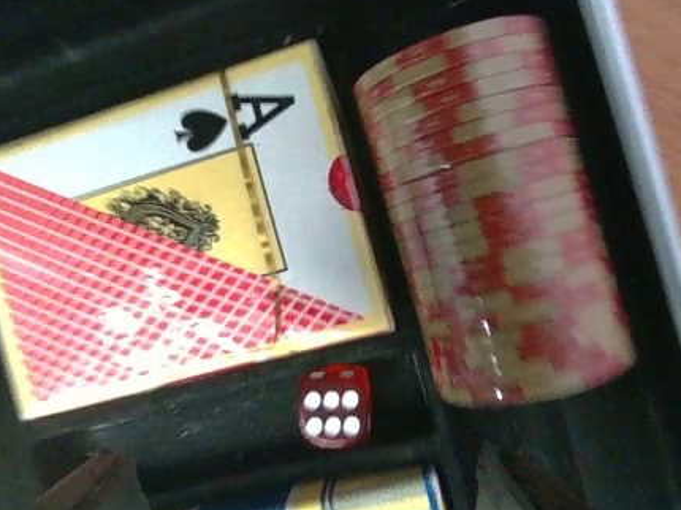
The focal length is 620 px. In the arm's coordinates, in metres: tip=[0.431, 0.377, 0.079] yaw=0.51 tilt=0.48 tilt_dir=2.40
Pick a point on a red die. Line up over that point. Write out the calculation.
Red die: at (334, 407)
Going straight down, the gripper lands at: (340, 413)
Offset right in the picture ≈ -0.002 m
Offset up in the picture ≈ 0.001 m
Picture right, in the arm's axes = (cos(yaw), sin(yaw)) = (cos(0.51), sin(0.51)) = (0.873, 0.488)
Picture up, in the arm's axes = (-sin(yaw), cos(yaw)) = (-0.488, 0.873)
Move = offset right × picture right + offset up × picture up = -0.002 × (0.873, 0.488) + 0.001 × (-0.488, 0.873) = (-0.002, 0.000) m
Goal = tip + move = (0.431, 0.377) + (-0.002, 0.000) = (0.429, 0.377) m
Length of the move = √((-0.002)² + 0.000²) = 0.002 m
Lined up before moving (within 0.02 m)? 0.002 < 0.02, so yes
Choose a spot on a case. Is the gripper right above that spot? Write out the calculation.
Case: at (653, 198)
Going straight down, the gripper lands at: (340, 413)
Offset right in the picture ≈ 0.060 m
Offset up in the picture ≈ 0.046 m
Picture right, in the arm's axes = (cos(yaw), sin(yaw)) = (cos(0.51), sin(0.51)) = (0.873, 0.488)
Picture up, in the arm's axes = (-sin(yaw), cos(yaw)) = (-0.488, 0.873)
Move = offset right × picture right + offset up × picture up = 0.060 × (0.873, 0.488) + 0.046 × (-0.488, 0.873) = (0.030, 0.069) m
Goal = tip + move = (0.431, 0.377) + (0.030, 0.069) = (0.461, 0.446) m
Length of the move = √(0.030² + 0.069²) = 0.075 m
Lined up (within 0.02 m)? 0.075 ≥ 0.02, so no
